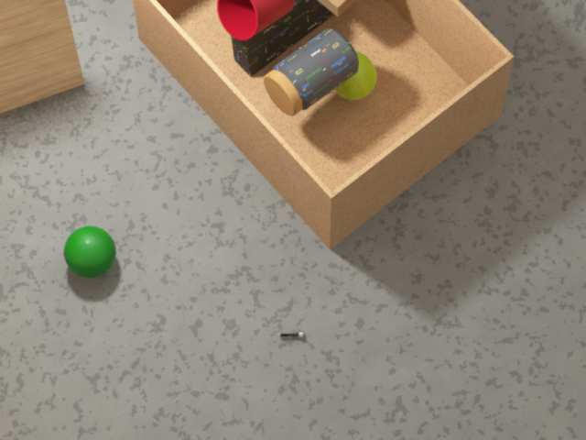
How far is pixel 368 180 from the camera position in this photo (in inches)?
95.98

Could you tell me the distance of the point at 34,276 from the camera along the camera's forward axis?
8.323 feet

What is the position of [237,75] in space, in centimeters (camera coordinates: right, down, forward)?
(-7.4, -19.4, 264.1)

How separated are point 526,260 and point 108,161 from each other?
56.4cm

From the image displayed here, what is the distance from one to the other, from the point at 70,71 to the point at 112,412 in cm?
46.0

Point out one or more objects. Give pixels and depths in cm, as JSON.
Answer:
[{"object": "jar", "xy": [311, 72], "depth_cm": 249.5}]

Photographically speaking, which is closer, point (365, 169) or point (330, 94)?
point (365, 169)

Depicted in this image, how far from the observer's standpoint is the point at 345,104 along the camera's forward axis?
262.4 centimetres

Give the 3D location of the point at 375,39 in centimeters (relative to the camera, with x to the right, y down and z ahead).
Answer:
(11.2, -24.4, 266.1)

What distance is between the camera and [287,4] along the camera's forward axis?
2.530 metres

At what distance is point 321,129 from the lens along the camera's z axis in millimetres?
2610

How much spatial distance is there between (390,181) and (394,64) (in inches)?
8.44

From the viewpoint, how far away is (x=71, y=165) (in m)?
2.596

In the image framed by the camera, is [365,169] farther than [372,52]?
No

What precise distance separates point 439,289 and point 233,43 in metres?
0.427

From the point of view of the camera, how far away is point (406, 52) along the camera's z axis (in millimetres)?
2653

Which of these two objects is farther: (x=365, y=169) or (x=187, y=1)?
(x=187, y=1)

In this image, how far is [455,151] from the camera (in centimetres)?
260.0
